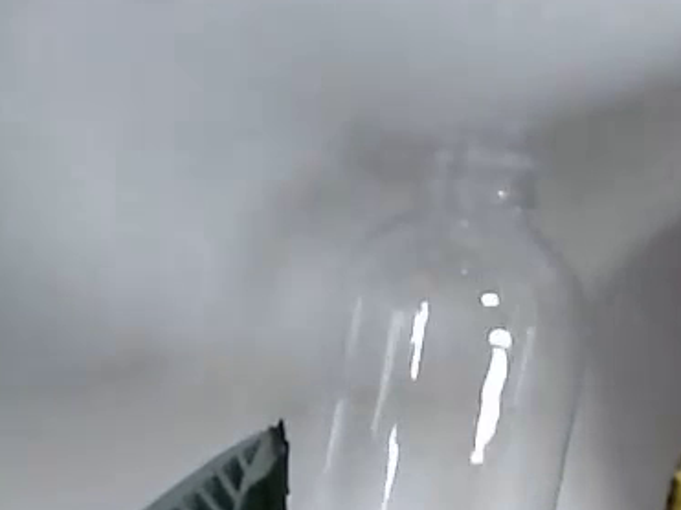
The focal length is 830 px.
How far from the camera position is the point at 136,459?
0.541 feet

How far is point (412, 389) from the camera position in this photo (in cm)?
16.0

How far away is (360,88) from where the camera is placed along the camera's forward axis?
16.9cm

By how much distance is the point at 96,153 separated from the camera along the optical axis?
173mm

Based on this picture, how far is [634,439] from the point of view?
0.155 meters

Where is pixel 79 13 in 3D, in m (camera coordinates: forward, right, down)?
(0.177, -0.054, -0.049)

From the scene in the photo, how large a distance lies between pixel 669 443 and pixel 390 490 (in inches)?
2.12

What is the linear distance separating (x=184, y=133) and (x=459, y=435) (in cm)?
8.2

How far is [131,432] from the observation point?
16.6cm

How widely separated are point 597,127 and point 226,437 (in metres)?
0.095

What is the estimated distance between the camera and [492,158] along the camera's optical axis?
164 mm

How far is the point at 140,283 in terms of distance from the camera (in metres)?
0.169

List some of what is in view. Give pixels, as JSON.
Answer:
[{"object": "clear plastic bottle", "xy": [426, 435]}]

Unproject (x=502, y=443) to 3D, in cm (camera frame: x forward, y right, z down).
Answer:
(15.7, 3.1, 3.6)

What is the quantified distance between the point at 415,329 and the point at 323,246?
0.025 metres
